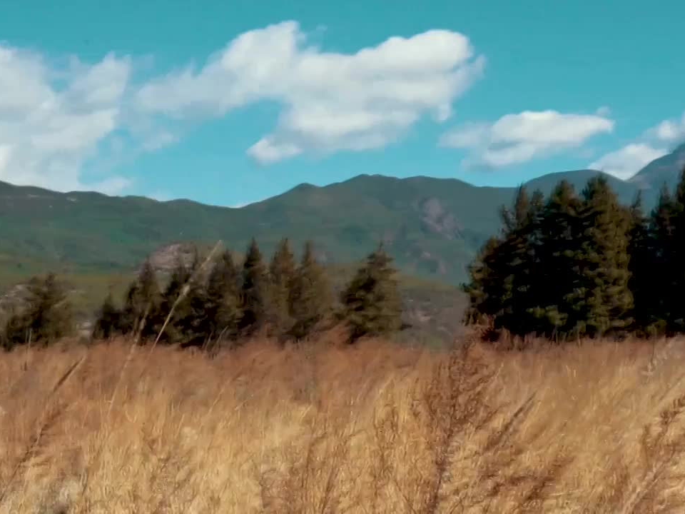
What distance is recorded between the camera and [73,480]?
294 cm

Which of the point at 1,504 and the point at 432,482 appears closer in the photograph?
the point at 432,482

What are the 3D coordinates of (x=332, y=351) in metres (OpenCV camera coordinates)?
(-0.09, 0.83, 7.22)

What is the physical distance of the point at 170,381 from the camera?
519cm

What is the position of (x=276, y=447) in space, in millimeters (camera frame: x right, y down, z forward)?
(-257, 747, 3236)

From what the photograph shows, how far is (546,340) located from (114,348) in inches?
186

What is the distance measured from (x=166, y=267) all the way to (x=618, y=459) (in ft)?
7.50

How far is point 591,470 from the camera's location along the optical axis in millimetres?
3029

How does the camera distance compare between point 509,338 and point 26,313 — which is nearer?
point 509,338

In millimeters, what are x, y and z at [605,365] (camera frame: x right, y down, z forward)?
(1661, 688, 5125)

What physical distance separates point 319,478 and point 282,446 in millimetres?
643

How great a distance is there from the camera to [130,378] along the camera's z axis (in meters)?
5.27

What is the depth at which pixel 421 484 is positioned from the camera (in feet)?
7.80

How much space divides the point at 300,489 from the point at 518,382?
233cm

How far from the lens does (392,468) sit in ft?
9.15

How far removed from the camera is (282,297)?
4648cm

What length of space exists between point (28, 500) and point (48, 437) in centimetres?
44

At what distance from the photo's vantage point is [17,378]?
484cm

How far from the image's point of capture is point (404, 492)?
8.66ft

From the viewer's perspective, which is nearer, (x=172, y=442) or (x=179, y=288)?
(x=179, y=288)

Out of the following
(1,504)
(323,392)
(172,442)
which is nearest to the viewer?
(1,504)

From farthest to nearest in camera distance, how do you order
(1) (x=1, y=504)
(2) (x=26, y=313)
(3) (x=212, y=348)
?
(2) (x=26, y=313) → (3) (x=212, y=348) → (1) (x=1, y=504)

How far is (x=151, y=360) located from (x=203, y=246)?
13.1 ft
